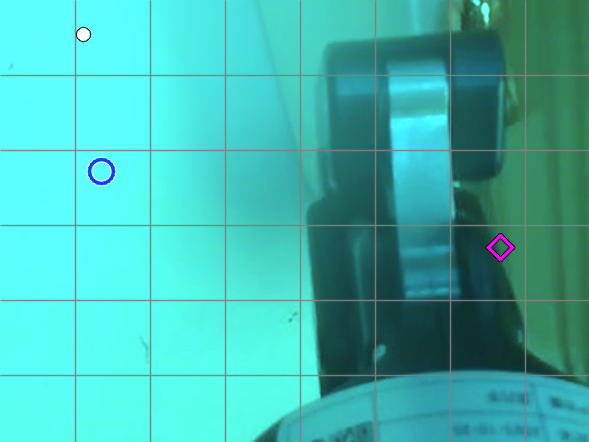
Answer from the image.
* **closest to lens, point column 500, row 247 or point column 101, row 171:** Point column 500, row 247
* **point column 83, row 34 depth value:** 35.4 cm
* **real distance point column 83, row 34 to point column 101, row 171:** 5.5 cm
